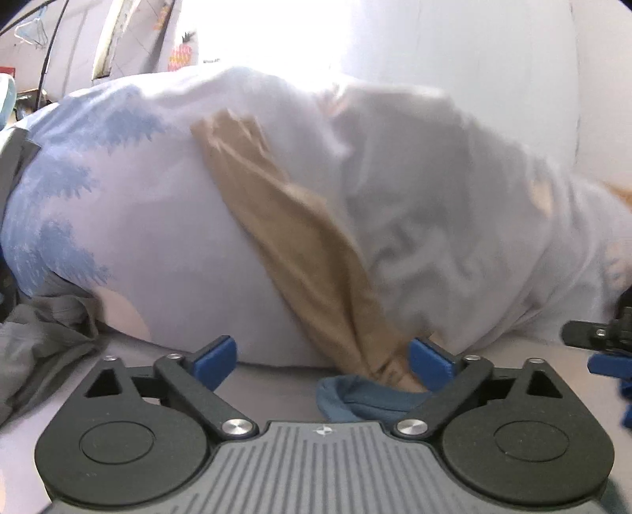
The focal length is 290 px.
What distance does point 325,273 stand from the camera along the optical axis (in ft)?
0.77

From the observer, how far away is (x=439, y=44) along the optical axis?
2.403ft

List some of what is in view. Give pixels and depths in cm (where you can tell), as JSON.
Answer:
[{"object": "grey garment", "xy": [44, 340]}, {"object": "blue-grey cloth", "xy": [356, 399]}, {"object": "tan garment", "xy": [300, 253], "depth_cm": 22.9}]

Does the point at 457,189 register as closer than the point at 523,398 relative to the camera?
No

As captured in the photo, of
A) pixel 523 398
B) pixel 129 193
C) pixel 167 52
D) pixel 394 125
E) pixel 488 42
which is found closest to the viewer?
pixel 523 398

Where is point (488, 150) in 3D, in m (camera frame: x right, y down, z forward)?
(0.220, -0.165, 0.336)

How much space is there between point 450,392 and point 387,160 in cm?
25.2

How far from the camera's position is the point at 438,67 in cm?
76.8

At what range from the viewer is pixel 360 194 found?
26.4 cm

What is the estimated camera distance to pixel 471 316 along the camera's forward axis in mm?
311

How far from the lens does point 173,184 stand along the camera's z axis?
0.735 feet

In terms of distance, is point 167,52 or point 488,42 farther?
point 488,42

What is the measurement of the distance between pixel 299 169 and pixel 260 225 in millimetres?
64

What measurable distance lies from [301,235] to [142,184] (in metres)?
0.15

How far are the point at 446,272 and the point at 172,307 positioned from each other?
0.885 feet

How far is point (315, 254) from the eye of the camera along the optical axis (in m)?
0.23

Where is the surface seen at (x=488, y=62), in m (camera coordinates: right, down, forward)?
(0.584, -0.752, 0.747)

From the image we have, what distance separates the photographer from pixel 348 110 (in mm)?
286
